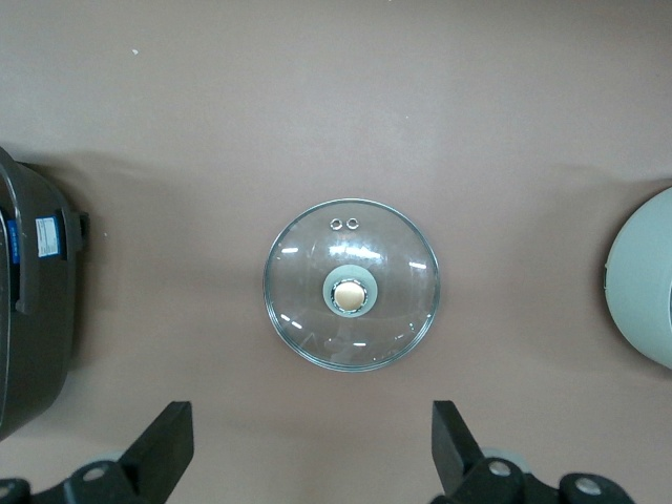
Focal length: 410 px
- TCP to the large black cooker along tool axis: 10 inches.
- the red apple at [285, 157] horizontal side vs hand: Not in this picture.
